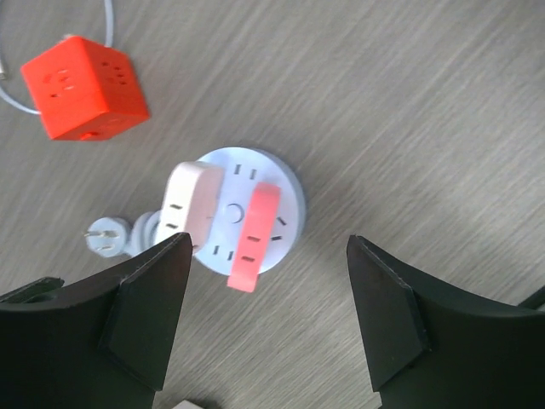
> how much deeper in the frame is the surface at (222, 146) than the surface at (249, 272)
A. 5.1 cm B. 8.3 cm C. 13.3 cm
B.
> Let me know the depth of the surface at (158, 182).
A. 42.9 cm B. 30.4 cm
B.
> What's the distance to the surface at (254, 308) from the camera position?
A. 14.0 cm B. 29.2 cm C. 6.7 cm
B.
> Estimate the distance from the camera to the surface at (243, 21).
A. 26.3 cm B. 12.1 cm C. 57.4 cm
A.
